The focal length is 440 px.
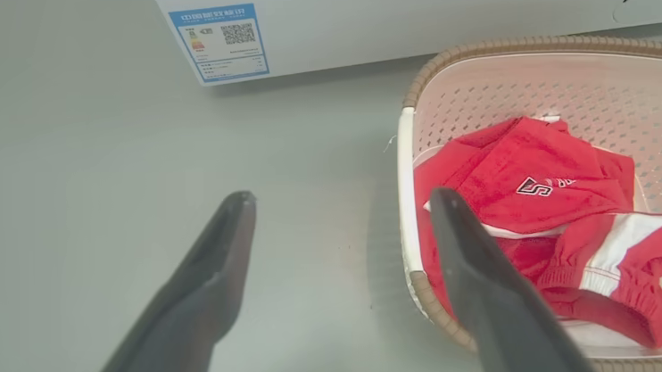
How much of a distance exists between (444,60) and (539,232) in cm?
16.6

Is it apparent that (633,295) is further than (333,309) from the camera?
No

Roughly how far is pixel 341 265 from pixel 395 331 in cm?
8.0

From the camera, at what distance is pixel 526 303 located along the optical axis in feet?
0.232

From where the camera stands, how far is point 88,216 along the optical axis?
0.453 m

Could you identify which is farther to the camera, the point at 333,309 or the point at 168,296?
the point at 333,309

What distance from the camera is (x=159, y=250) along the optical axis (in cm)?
44.1

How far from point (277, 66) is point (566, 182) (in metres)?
0.296

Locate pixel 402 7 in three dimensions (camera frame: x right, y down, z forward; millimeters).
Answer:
(64, -160, 381)

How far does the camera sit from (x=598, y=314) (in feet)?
1.081

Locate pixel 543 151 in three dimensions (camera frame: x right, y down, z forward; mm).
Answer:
(191, -31, 379)

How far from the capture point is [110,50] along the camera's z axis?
512 mm

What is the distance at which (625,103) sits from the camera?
386 millimetres

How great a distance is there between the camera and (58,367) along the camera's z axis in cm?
41.0

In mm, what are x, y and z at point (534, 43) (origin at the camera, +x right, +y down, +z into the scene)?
(159, -112, 327)

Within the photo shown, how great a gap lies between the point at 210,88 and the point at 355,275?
10.32 inches

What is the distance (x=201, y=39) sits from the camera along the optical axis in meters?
0.385

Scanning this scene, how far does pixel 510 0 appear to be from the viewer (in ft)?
1.284

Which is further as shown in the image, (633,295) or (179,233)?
(179,233)

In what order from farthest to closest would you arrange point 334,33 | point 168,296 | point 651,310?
1. point 334,33
2. point 651,310
3. point 168,296

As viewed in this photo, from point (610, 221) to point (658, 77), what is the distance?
13.7 centimetres

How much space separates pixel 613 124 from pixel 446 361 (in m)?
0.285

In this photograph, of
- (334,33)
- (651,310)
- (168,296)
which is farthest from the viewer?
(334,33)
